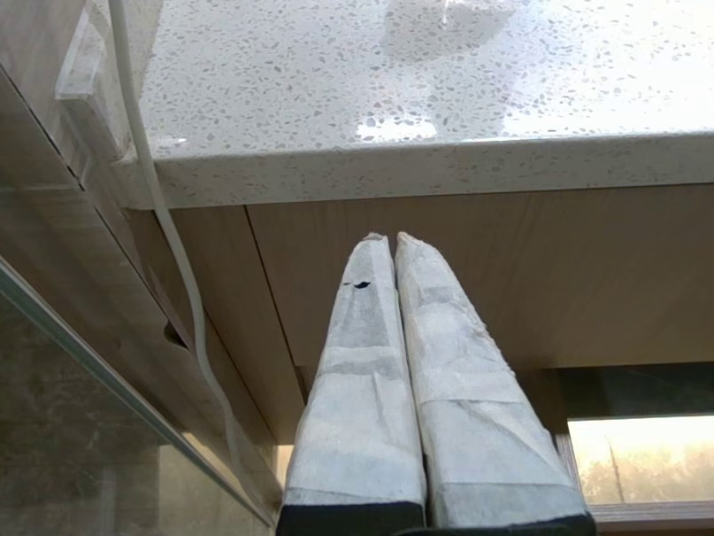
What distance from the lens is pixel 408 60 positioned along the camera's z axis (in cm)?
28.0

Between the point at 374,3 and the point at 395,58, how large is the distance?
0.129ft

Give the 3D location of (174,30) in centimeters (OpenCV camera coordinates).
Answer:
(-9.2, -12.0, 28.8)

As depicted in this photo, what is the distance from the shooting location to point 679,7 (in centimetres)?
29.6

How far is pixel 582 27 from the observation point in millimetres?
291

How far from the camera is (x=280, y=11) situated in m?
0.292

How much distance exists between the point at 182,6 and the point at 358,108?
0.359 feet

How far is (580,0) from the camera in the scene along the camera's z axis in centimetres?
29.9

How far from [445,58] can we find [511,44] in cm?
3.4

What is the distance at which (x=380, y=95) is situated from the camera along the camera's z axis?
27.7 centimetres

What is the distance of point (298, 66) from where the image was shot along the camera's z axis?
0.912ft

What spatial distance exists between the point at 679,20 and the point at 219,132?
23.6 centimetres

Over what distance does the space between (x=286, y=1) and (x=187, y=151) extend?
96 millimetres

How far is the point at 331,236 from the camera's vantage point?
13.61 inches

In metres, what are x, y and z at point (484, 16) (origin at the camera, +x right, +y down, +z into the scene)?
(0.064, -0.127, 0.292)

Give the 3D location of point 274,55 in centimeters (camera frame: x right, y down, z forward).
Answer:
(-4.0, -10.4, 27.9)

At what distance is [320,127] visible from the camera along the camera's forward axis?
27.5 cm

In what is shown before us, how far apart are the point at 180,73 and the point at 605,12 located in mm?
217
